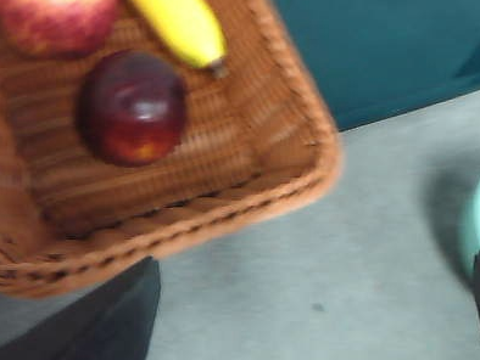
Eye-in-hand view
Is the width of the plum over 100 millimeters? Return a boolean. False
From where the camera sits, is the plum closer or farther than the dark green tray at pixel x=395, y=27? Closer
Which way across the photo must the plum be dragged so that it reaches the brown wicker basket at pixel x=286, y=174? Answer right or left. Right
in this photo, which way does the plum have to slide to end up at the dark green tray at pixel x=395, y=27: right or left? Right
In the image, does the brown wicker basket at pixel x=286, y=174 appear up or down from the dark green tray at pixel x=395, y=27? Down
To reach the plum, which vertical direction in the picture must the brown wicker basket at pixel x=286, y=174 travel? Up
